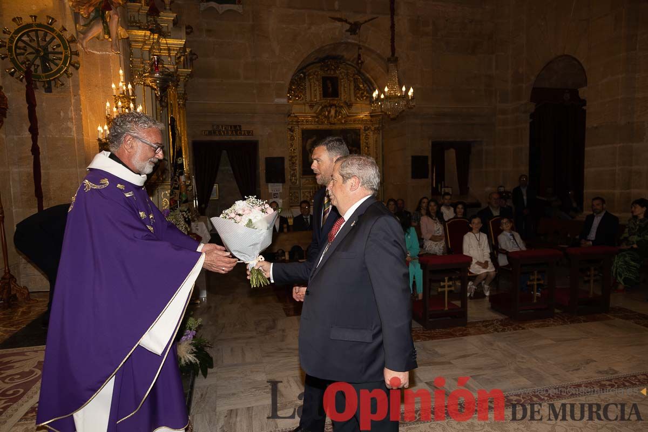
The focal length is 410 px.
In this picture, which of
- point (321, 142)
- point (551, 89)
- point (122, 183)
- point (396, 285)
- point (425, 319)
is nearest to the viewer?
point (396, 285)

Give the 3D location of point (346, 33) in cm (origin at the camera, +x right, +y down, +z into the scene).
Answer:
(69, -548, 1235)

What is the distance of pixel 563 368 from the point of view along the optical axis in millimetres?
4113

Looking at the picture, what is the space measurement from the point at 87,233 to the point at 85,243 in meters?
0.05

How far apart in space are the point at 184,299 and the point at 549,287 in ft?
16.9

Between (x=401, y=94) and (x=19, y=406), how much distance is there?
8.23 metres

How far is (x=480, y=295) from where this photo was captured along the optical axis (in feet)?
22.7

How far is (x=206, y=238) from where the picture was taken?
7387 millimetres

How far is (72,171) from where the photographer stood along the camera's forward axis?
667 cm

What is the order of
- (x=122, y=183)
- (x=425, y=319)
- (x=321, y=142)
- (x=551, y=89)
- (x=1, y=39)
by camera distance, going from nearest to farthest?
(x=122, y=183) < (x=321, y=142) < (x=425, y=319) < (x=1, y=39) < (x=551, y=89)

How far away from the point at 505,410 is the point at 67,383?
125 inches

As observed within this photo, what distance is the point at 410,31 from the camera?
12.8m

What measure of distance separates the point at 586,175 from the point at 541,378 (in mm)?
8269

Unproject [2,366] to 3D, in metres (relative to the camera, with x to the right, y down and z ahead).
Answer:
(-3.34, 1.56, 4.28)

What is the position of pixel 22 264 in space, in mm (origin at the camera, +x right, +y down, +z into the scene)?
(-5008, 802, 6840)

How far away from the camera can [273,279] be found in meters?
2.73

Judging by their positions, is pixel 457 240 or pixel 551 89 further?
pixel 551 89

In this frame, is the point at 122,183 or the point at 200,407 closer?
the point at 122,183

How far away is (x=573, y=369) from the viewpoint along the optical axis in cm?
408

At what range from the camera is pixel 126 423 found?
92.2 inches

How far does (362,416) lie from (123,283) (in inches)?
57.0

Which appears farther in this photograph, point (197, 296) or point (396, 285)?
point (197, 296)

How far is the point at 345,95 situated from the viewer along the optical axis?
14914mm
